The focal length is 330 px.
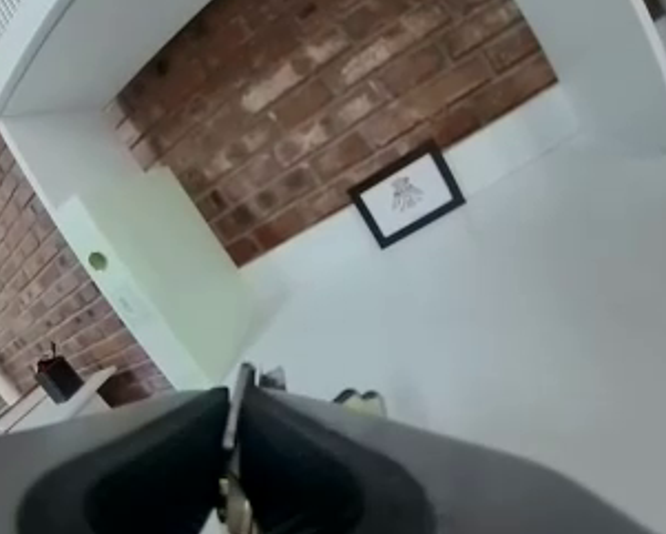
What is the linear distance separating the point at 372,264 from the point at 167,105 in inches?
19.90

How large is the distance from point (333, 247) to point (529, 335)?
0.374 metres

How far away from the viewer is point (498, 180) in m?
0.518

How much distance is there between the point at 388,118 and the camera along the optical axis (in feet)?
1.848

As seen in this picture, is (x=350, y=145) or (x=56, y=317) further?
(x=56, y=317)

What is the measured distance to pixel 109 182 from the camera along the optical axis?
46.3cm

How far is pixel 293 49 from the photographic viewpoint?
0.515 m

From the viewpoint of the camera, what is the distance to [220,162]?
61.2 centimetres

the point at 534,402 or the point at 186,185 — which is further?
the point at 186,185

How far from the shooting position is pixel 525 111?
476 mm

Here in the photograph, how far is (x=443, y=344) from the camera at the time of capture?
0.311 m

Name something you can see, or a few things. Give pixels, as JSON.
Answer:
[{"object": "thin metal clip", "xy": [231, 508]}]

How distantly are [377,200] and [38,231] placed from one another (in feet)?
3.090

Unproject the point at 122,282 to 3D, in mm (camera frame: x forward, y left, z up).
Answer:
(361, 259, -25)

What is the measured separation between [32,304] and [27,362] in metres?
0.392

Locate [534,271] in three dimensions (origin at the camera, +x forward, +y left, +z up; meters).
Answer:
(0.320, -0.197, -0.007)

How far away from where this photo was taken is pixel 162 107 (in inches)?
22.23

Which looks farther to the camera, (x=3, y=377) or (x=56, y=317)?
(x=3, y=377)
